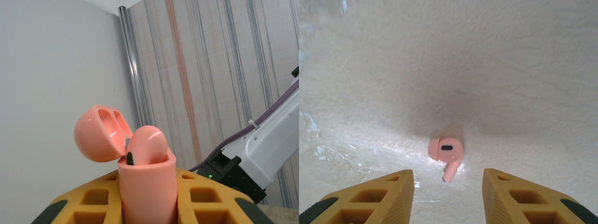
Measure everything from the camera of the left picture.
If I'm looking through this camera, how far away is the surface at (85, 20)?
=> Depth: 80.5 cm.
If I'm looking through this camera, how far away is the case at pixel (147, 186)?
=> Depth: 5.6 cm.
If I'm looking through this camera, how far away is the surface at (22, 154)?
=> Depth: 54.9 cm.
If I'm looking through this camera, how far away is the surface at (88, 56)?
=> Depth: 79.1 cm.
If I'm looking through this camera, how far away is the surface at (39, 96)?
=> Depth: 60.9 cm.
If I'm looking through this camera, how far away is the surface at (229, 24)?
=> Depth: 69.3 cm.
